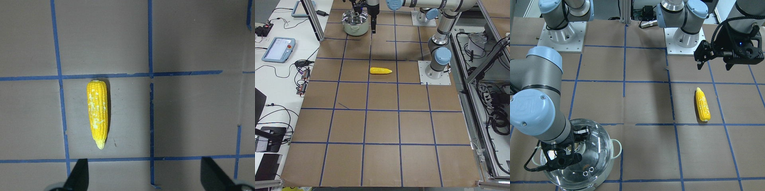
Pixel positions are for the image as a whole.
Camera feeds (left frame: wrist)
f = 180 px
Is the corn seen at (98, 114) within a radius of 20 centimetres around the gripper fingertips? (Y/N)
N.
